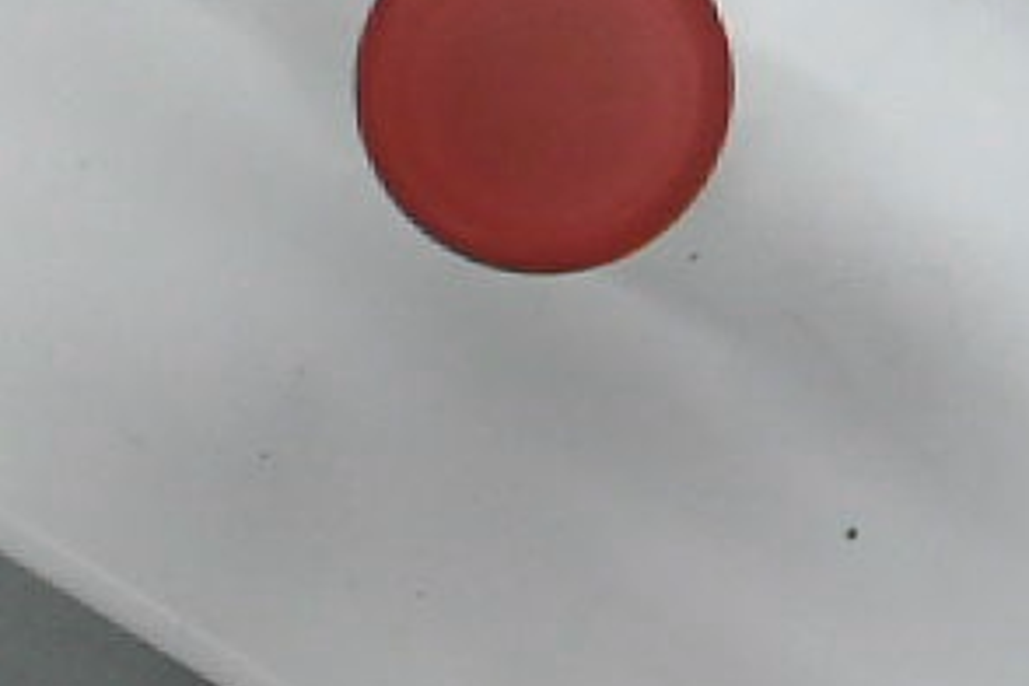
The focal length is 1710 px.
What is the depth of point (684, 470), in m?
0.248
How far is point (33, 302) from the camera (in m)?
0.246
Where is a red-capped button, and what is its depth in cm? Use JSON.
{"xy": [544, 47], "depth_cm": 17.2}
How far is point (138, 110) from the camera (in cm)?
24.5
